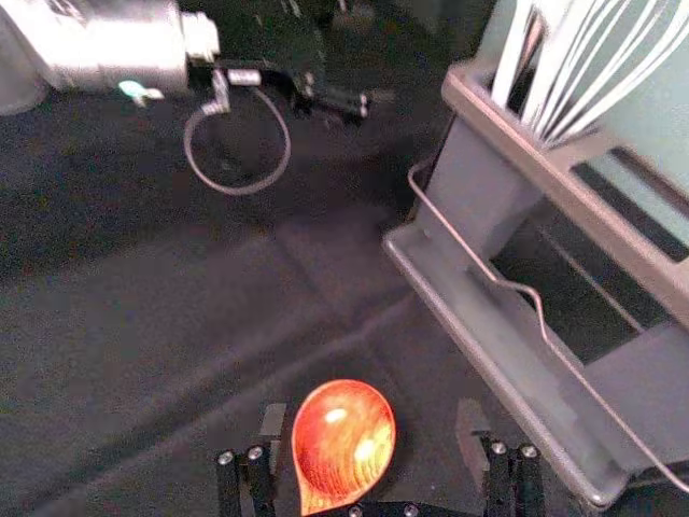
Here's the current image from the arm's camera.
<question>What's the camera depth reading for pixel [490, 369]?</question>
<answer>About 300 mm</answer>
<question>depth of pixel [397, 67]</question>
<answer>About 524 mm</answer>
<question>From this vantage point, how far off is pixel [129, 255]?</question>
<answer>About 334 mm</answer>
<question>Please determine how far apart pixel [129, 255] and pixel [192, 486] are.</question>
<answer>About 179 mm</answer>
